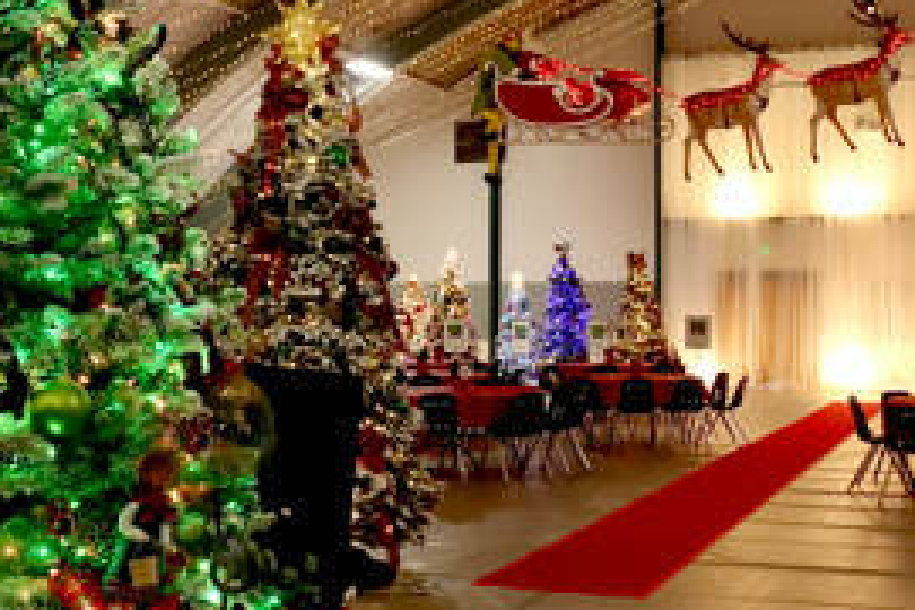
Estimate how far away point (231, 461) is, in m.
2.807
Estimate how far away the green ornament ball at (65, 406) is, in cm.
258.3
